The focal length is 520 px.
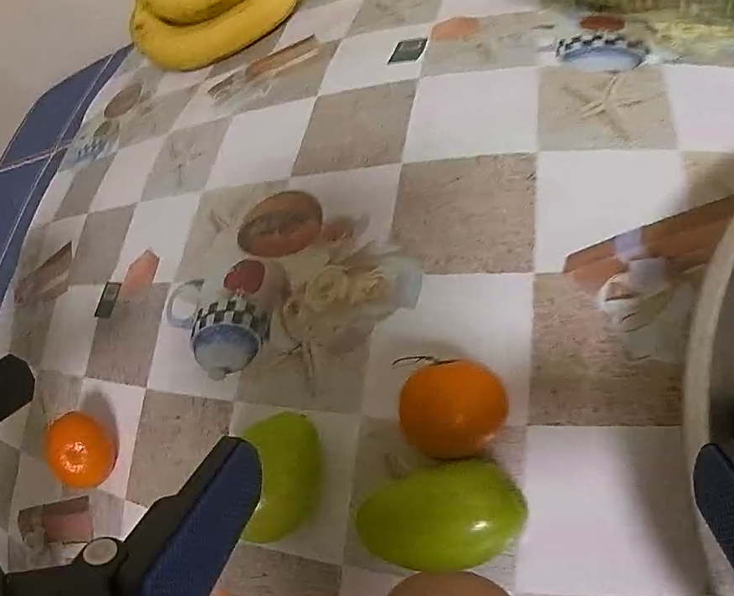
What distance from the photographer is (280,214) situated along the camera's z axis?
10.51 inches

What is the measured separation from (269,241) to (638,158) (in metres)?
0.18

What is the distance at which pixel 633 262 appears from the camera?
0.590ft

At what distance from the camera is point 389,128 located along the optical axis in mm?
261

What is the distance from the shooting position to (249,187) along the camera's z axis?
11.32 inches

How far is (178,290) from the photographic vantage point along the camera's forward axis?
277 mm

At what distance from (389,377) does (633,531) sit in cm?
11.0

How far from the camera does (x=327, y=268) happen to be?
0.24 metres

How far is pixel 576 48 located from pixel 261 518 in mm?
269

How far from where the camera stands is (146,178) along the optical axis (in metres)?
0.34

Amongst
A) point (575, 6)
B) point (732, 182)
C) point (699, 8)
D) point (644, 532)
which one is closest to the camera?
point (644, 532)

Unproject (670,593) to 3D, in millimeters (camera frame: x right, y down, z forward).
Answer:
(95, 100, 127)

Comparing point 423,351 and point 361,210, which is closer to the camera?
point 423,351

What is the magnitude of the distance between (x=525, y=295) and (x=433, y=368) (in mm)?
54

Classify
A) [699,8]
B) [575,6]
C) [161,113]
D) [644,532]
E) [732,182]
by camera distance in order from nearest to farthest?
[644,532], [732,182], [699,8], [575,6], [161,113]

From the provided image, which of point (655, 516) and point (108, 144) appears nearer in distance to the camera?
point (655, 516)

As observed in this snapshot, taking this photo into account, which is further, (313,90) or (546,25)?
(313,90)

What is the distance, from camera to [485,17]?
0.911ft

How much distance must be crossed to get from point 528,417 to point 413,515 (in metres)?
0.06

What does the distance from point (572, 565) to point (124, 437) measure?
0.752 ft

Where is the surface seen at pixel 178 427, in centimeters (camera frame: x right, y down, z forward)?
(-9.6, 6.3, 24.0)

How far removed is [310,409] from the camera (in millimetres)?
213

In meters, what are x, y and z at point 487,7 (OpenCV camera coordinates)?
(0.069, -0.186, 0.283)
